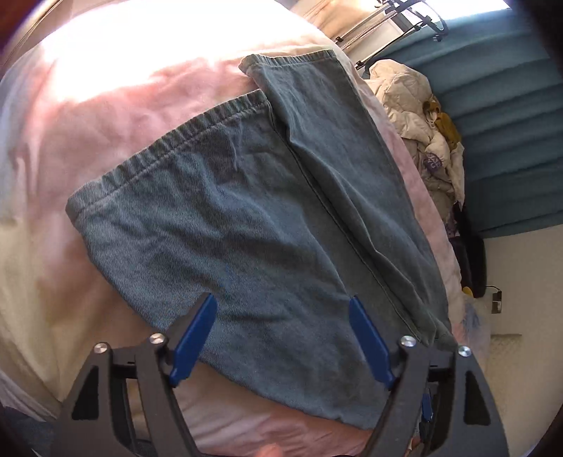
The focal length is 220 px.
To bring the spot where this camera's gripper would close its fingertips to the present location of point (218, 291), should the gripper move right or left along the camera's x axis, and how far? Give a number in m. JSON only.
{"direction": "left", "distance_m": 0.050}

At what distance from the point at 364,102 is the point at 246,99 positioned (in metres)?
0.311

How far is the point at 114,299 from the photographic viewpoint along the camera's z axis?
0.125 metres

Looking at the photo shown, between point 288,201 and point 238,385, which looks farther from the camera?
point 288,201

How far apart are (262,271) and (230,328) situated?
0.058m

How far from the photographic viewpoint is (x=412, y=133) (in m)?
0.758

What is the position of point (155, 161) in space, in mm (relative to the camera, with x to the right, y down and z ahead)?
(-98, -61, 139)

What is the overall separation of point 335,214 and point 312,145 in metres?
0.093

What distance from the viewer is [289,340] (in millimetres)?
200

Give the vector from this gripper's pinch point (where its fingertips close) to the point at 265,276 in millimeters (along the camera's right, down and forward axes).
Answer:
(-14, -1, 61)

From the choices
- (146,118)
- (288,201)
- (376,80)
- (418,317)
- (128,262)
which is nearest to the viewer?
(128,262)

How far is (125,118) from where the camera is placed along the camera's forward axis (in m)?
0.134

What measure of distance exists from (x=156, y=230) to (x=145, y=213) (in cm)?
1.6

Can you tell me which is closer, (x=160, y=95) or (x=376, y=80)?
(x=160, y=95)

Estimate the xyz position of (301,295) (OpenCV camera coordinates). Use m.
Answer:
(0.021, 0.056, 0.214)

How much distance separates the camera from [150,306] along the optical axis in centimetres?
12.8

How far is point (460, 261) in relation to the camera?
35.74 inches

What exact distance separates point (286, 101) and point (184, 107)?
0.375 feet

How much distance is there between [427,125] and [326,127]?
0.926 meters

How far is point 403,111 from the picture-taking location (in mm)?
744

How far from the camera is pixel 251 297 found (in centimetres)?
18.2

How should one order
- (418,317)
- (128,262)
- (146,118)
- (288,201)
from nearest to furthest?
(128,262), (146,118), (288,201), (418,317)

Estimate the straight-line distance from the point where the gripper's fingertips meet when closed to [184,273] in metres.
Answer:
0.077

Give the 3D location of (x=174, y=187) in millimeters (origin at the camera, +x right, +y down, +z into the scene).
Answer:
(-82, -40, 149)

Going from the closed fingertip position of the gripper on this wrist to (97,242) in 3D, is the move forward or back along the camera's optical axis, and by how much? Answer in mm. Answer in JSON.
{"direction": "back", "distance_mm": 25}

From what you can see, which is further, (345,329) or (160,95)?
(345,329)

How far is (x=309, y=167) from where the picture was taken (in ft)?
0.775
